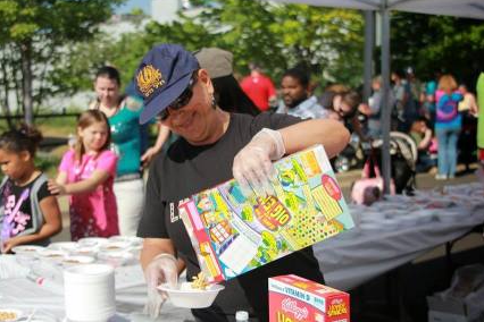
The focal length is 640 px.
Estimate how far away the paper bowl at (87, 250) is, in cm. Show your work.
Edge pixels: (75, 249), (97, 252)
Physical size ≈ 11.8 cm
Apparent size = sqrt((97 - 75)^2 + (252 - 249)^2) = 22 px
Distance from the camera = focal length * physical size / apparent size = 640 * 11.8 / 22 = 343.3 cm
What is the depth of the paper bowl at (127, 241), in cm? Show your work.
Edge pixels: (108, 240), (141, 241)
Physical size ≈ 18.8 cm
Apparent size = sqrt((141 - 108)^2 + (241 - 240)^2) = 33 px
Distance from the camera = focal length * physical size / apparent size = 640 * 18.8 / 33 = 364.6 cm
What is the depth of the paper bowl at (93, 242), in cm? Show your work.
Edge pixels: (77, 242), (107, 242)
Physical size ≈ 17.3 cm
Apparent size = 107 - 77 = 30 px
Distance from the camera = focal length * physical size / apparent size = 640 * 17.3 / 30 = 369.1 cm
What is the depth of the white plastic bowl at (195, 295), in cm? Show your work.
Edge pixels: (158, 288), (219, 292)
Physical size ≈ 16.8 cm
Apparent size = sqrt((219 - 158)^2 + (292 - 288)^2) = 61 px
Distance from the camera = focal length * physical size / apparent size = 640 * 16.8 / 61 = 176.3 cm
